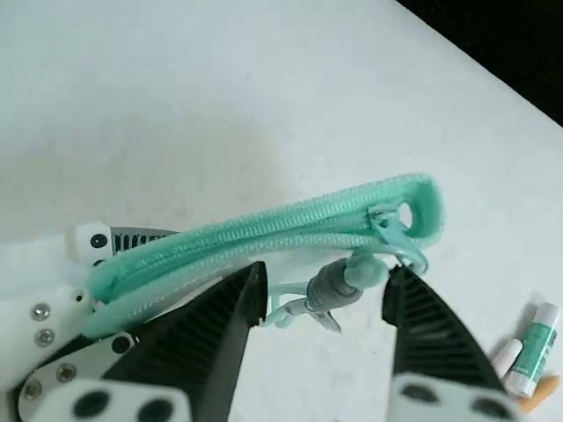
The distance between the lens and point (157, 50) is 37 cm.
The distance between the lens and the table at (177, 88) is 36 cm.
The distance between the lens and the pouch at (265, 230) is 13 cm.
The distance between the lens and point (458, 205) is 37 cm.
